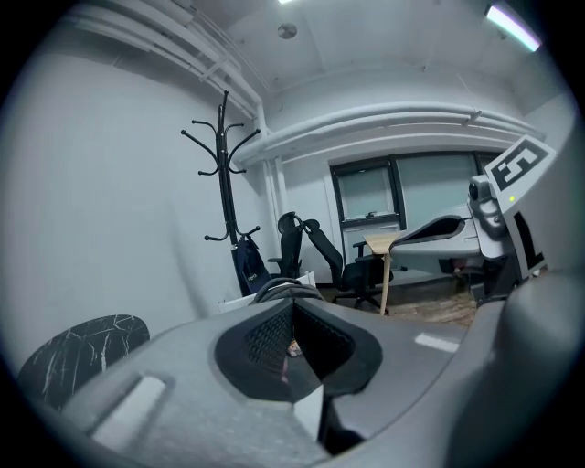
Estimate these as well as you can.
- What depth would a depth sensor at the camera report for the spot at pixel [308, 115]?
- roughly 1.5 m
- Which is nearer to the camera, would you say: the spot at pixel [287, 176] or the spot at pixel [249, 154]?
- the spot at pixel [249, 154]
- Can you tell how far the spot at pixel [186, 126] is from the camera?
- roughly 1.0 m
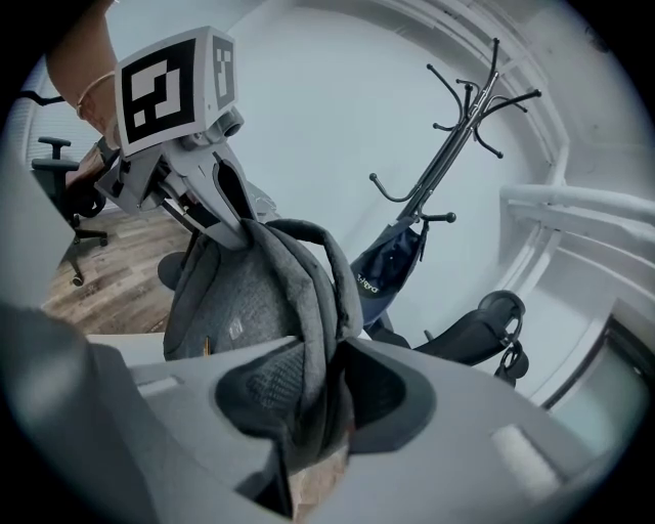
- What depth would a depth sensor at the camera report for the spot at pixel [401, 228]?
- roughly 0.3 m
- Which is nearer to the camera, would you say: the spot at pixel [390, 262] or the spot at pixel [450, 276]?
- the spot at pixel [390, 262]
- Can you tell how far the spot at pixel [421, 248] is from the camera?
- roughly 0.3 m
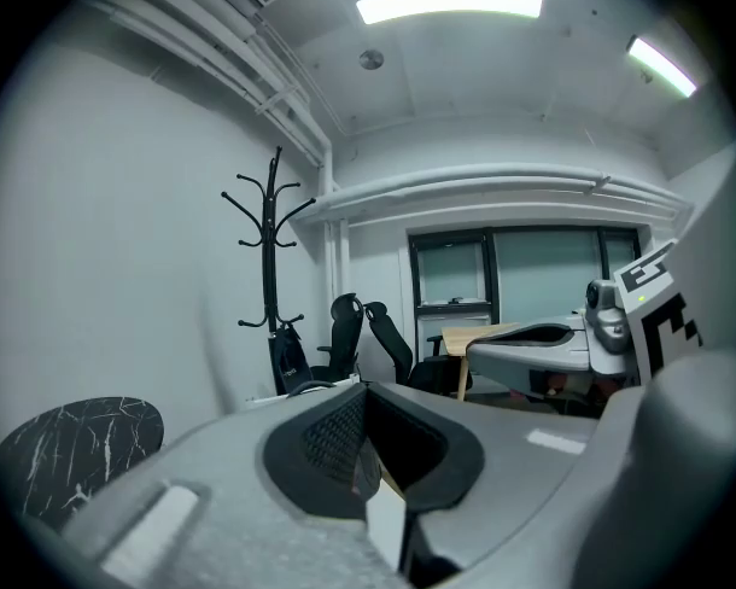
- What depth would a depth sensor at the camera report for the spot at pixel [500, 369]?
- roughly 0.1 m
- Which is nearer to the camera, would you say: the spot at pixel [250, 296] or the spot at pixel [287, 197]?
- the spot at pixel [250, 296]
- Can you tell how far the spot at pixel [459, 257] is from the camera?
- roughly 2.0 m
